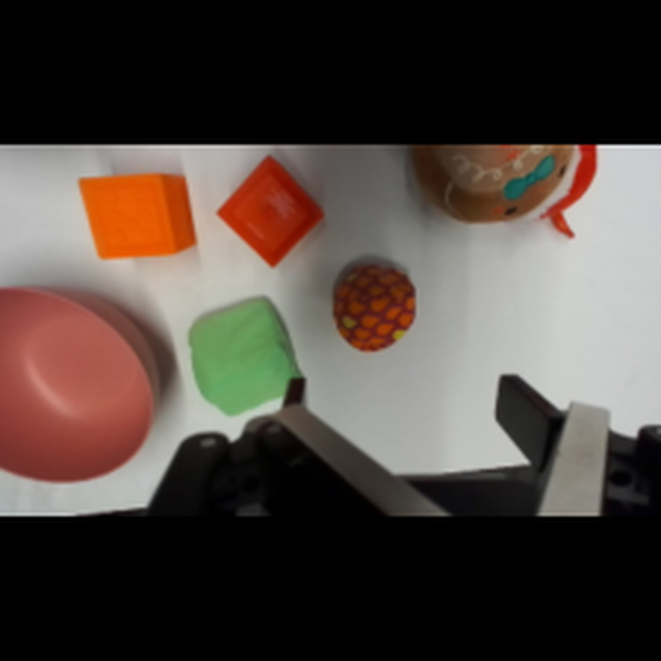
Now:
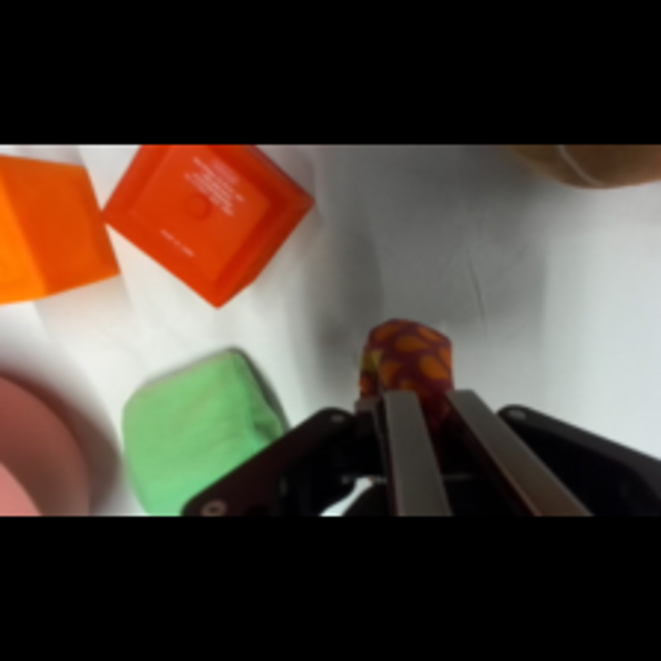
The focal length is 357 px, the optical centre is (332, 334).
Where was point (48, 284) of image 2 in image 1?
[176, 246]
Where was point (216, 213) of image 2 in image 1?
[279, 217]
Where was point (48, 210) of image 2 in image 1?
[175, 204]
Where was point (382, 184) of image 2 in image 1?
[361, 206]
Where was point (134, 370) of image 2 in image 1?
[195, 307]
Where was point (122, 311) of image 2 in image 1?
[193, 267]
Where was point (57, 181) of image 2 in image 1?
[176, 186]
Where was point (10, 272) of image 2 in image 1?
[156, 237]
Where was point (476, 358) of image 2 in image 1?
hidden
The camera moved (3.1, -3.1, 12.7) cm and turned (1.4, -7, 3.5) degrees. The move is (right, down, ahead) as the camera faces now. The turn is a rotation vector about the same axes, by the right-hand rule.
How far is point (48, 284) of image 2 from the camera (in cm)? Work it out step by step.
Match in image 1: (176, 246)
Lens distortion: small
Corrected for the turn = (176, 246) rotated by (-1.4, 7, -3.5) degrees = (222, 267)
Disparity in x = 222 - 48 = 174 px
Pixels from centre = 222 - 332 = -110 px
Depth = (focal length * move right - pixels from centre * move ahead) / disparity = (357 * 3.1 - (-110) * 12.7) / 174 = (1106.7 - (-1397)) / 174 = 2503.7 / 174 = 14.4 cm
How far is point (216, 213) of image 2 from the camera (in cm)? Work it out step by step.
Match in image 1: (279, 217)
Lens distortion: small
Corrected for the turn = (279, 217) rotated by (-1.4, 7, -3.5) degrees = (317, 230)
Disparity in x = 317 - 216 = 101 px
Pixels from centre = 317 - 332 = -15 px
Depth = (focal length * move right - pixels from centre * move ahead) / disparity = (357 * 3.1 - (-15) * 12.7) / 101 = (1106.7 - (-190.5)) / 101 = 1297.2 / 101 = 12.8 cm
